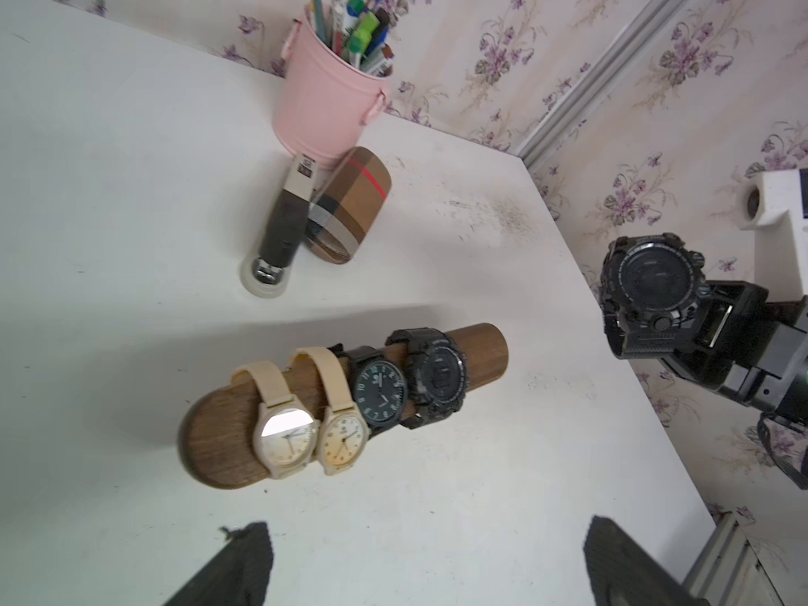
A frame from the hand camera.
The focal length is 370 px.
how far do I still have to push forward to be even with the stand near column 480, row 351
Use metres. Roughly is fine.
~0.21 m

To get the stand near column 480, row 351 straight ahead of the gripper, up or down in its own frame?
down

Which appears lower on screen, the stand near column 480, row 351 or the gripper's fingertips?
the gripper's fingertips

